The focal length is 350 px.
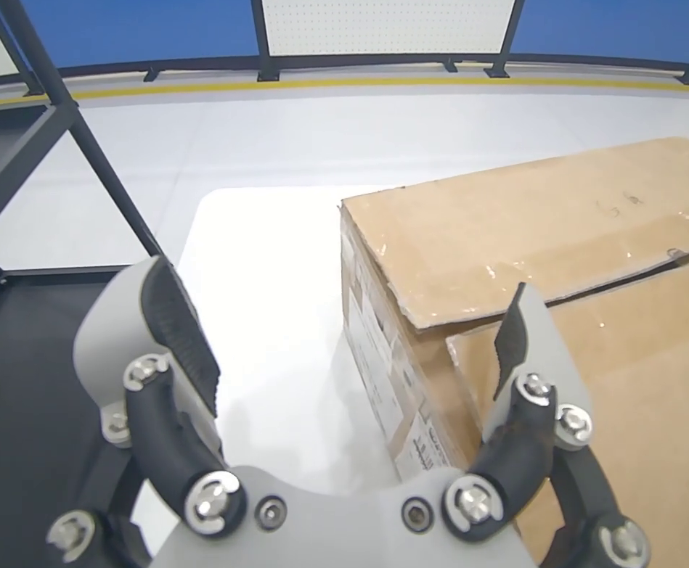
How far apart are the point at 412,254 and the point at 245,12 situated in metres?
2.307

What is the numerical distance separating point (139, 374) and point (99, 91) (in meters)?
2.710

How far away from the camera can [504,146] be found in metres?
1.668

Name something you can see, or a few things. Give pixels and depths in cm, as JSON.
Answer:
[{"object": "box", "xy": [597, 264], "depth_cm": 17.0}]

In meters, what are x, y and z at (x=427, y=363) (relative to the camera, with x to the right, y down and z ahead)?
(0.039, 0.037, 0.163)

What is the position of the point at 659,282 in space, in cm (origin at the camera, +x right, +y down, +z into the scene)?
(14.3, 0.0, 15.1)

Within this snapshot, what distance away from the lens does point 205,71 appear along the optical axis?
6.892 ft

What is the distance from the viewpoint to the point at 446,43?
79.74 inches

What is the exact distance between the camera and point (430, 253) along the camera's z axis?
18.3 cm

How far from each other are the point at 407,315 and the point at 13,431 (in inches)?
27.02

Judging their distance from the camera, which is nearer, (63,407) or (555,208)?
(555,208)

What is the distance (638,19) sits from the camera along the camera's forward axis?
1909 mm

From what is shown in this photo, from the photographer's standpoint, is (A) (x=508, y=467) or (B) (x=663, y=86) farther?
(B) (x=663, y=86)

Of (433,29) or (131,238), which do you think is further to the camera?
(433,29)

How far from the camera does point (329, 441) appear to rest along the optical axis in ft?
0.964

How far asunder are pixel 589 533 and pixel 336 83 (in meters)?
2.354

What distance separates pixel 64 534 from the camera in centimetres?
6.4

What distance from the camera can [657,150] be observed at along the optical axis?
261mm
